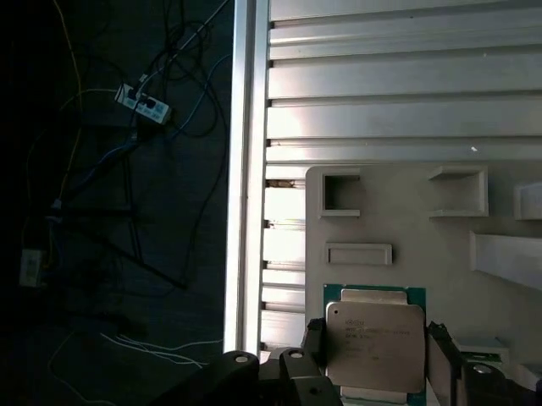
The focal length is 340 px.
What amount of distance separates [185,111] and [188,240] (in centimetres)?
46.0

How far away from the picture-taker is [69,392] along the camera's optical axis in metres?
1.256

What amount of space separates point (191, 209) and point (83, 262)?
48.4cm

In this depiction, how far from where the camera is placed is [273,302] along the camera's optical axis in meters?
0.316

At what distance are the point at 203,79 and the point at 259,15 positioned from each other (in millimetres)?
928

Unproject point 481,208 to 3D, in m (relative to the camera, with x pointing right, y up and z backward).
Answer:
(0.158, 0.001, -0.249)

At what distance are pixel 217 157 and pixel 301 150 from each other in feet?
2.914

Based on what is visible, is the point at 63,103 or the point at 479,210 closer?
the point at 479,210

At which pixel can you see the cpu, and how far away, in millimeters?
[374,342], 146 millimeters

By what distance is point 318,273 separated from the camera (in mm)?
302

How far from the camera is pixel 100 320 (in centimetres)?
123.2

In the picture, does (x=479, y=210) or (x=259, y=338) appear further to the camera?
(x=259, y=338)

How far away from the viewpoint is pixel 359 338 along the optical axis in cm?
14.8

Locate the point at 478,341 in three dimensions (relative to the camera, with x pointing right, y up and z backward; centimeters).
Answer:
(17.0, -10.8, -27.1)

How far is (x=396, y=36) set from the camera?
30.7 centimetres

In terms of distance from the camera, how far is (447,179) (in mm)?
285

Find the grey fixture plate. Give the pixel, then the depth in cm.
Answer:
(398,220), 29.4 cm

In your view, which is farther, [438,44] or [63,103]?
[63,103]

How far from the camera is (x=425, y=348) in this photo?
144 millimetres
